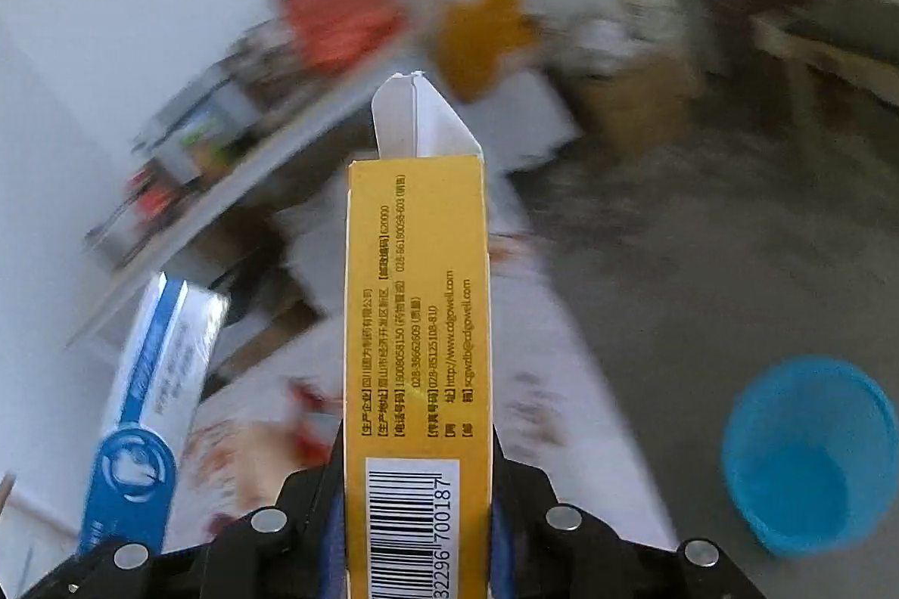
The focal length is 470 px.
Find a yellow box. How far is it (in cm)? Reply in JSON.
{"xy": [418, 395], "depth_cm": 9.3}
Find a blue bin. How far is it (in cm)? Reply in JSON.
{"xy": [801, 426], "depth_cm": 48.9}
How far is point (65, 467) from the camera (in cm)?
128.9
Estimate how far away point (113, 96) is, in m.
1.80
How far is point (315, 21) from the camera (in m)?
0.80
